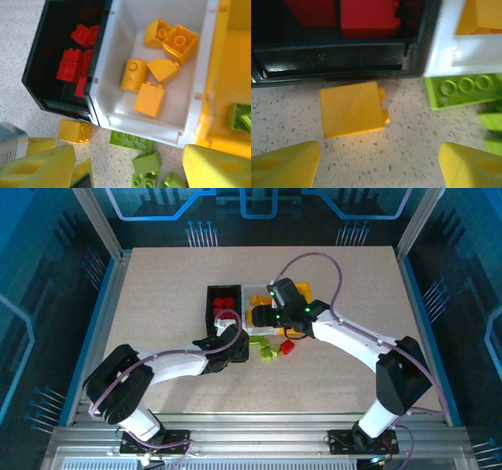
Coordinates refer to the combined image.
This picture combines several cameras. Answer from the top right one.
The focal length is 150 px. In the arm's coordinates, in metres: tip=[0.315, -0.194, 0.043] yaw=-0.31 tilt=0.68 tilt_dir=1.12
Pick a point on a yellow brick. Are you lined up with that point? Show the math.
Yellow brick: at (352, 109)
Going straight down, the gripper lands at: (374, 143)
Error right in the image ≈ -0.017 m
Error up in the image ≈ 0.025 m
Image right, in the arm's axes = (cos(yaw), sin(yaw)) = (cos(-0.31), sin(-0.31)) = (0.952, -0.305)
Image up, in the arm's axes = (-sin(yaw), cos(yaw)) = (0.305, 0.952)
Move = error right * image right + error up * image up = -0.017 * (0.952, -0.305) + 0.025 * (0.305, 0.952) = (-0.009, 0.029) m
Target = tip + move = (0.315, -0.194) + (-0.009, 0.029) = (0.306, -0.165) m
Length of the move = sqrt((-0.009)^2 + 0.029^2) = 0.030 m
Lined up (within 0.02 m)? 0.030 >= 0.02, so no
